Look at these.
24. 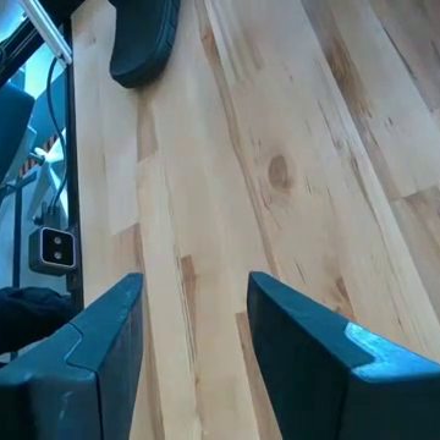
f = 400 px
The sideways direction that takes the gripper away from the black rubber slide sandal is right.
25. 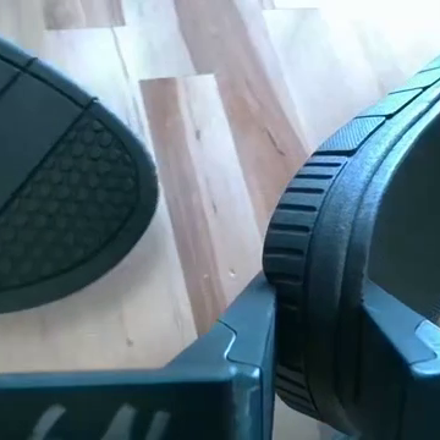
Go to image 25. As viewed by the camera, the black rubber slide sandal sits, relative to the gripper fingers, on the left.
